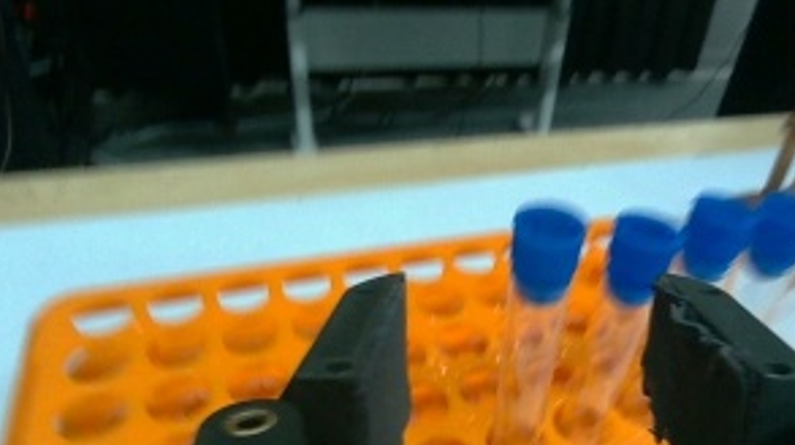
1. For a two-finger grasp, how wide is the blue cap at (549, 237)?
0.6 inches
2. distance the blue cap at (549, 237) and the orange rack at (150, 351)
5.5 inches
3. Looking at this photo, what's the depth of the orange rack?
7.5 inches
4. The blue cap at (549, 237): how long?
0.9 inches
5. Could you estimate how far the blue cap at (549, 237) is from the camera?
5.1 inches
